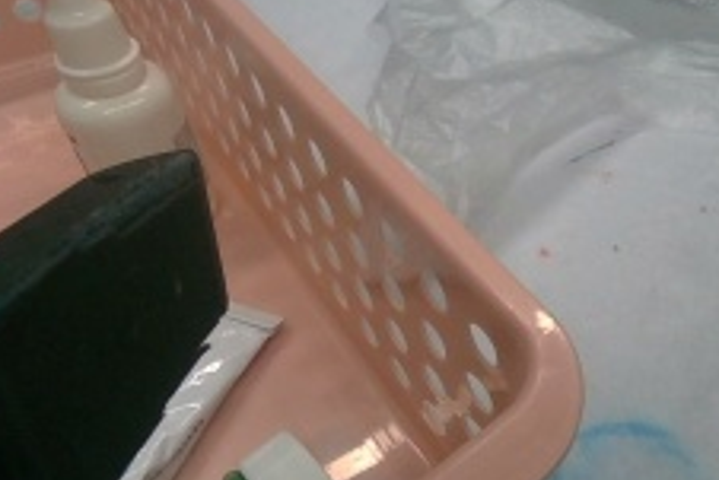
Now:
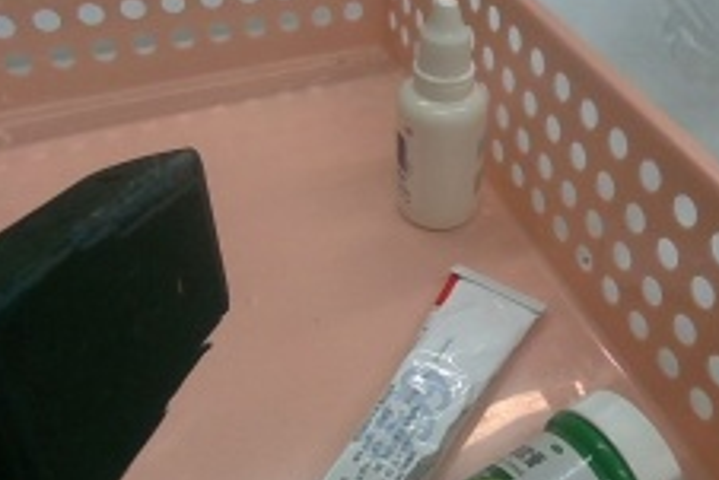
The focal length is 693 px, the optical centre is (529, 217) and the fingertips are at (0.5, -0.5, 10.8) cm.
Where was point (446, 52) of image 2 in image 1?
[85, 37]
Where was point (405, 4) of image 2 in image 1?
out of view
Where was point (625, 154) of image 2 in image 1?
[293, 135]
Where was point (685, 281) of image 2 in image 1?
[380, 282]
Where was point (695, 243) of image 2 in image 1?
[372, 238]
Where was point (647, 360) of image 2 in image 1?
[387, 370]
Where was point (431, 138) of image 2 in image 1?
[103, 143]
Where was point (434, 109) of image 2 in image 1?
[103, 109]
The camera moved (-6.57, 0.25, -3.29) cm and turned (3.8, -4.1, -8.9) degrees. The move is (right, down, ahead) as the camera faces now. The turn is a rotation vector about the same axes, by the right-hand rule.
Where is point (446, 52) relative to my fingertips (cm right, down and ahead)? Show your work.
Match in image 1: (85, 37)
Lens distortion: small
With the camera's turn undone = (85, 37) rotated by (-3.8, 4.1, 8.9) degrees = (186, 33)
Disparity in x = 186 - 446 = -260 px
Pixels from centre = 186 - 529 = -343 px
Depth = (focal length · move right - pixels from centre · move ahead) / disparity = (693 · (-6.57) - (-343) · (-3.29)) / (-260) = (-4553.01 - 1128.47) / (-260) = -5681.48 / (-260) = 21.9 cm
Right of the camera = (x - centre x) · depth / focal length = (446 - 529) · 21.9 / 693 = -2.6 cm
Down from the camera = (y - centre y) · depth / focal length = (52 - 217) · 21.9 / 693 = -5.2 cm
From the fingertips = (right, down, depth) - fingertips = (-2.6, -5.2, 21.9) - (0.5, -0.5, 10.8) = (-3.1, -4.7, 11.1) cm
Between the fingers? no
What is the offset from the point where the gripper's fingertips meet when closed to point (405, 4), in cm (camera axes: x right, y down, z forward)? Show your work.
Match in image 1: out of view, so can't triangulate
Depth by eye ≈ 30.3 cm
Right of the camera = (x - centre x) · depth / focal length = (405 - 529) · 30.3 / 693 = -5.4 cm
Down from the camera = (y - centre y) · depth / focal length = (4 - 217) · 30.3 / 693 = -9.3 cm
From the fingertips = (right, down, depth) - fingertips = (-5.4, -9.3, 30.3) - (0.5, -0.5, 10.8) = (-5.9, -8.8, 19.5) cm
Between the fingers? no
